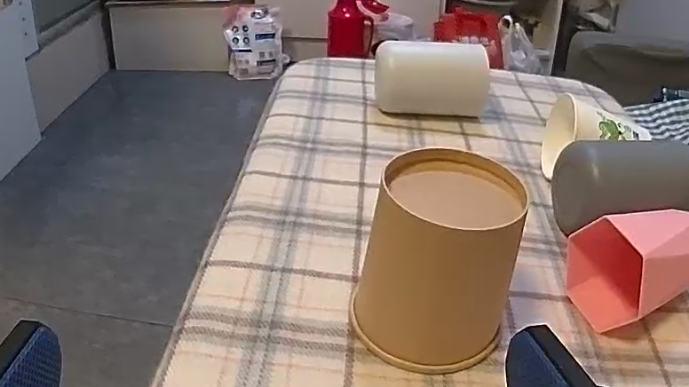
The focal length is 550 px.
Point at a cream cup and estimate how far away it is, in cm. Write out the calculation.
Position in the image: (431, 90)
Edges: (431, 116), (433, 41)
Span in pixels = sqrt((433 - 431)^2 + (116 - 41)^2) = 75 px
Actual span ≈ 6.9 cm
Distance from the camera = focal length * actual span / span in pixels = 550 * 6.9 / 75 = 50.6 cm
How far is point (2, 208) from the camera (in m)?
1.256
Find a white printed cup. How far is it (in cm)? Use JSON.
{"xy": [582, 130], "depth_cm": 36.6}
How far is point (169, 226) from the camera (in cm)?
120.5
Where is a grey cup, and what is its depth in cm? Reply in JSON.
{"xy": [627, 183], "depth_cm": 30.7}
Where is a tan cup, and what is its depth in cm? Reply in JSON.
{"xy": [436, 263], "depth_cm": 23.0}
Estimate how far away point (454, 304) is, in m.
0.238
